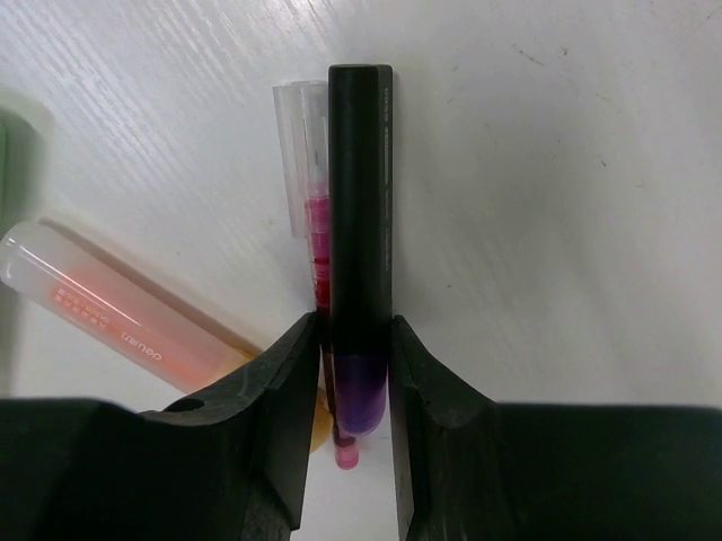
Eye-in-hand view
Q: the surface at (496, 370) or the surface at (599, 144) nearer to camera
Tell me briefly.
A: I'd say the surface at (599, 144).
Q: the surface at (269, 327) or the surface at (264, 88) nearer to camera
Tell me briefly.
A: I'd say the surface at (264, 88).
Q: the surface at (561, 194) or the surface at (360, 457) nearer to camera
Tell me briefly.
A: I'd say the surface at (561, 194).
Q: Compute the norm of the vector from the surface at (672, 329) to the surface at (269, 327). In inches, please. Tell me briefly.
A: It comes to 5.3 in.
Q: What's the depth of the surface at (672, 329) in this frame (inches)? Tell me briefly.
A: 5.8 in from the camera.
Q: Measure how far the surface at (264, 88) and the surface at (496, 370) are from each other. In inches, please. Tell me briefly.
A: ~4.6 in
